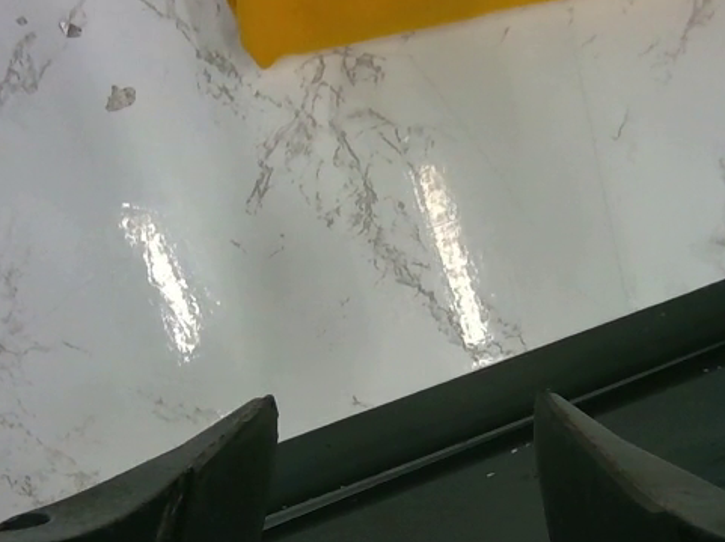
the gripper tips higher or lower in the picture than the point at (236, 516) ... higher
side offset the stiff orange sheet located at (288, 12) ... left: 36mm
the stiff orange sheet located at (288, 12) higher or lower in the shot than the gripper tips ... higher
